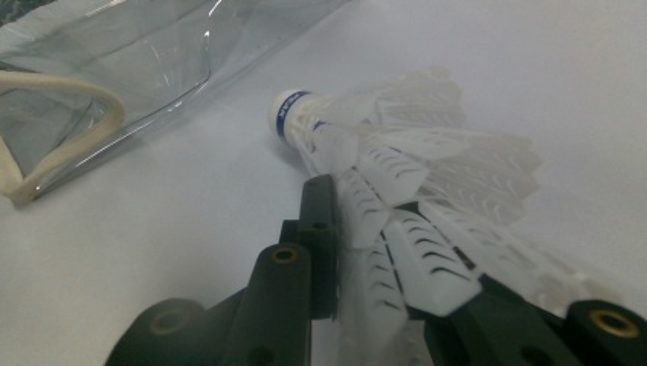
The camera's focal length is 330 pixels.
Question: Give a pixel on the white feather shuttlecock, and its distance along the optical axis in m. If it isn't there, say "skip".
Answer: [397, 153], 0.099 metres

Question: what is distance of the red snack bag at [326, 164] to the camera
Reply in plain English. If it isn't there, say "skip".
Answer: skip

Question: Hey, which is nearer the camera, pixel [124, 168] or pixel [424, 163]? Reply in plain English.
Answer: When pixel [124, 168] and pixel [424, 163] are compared by distance to the camera, the closer is pixel [424, 163].

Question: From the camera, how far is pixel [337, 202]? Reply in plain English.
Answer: Looking through the camera, pixel [337, 202] is about 0.094 metres away.

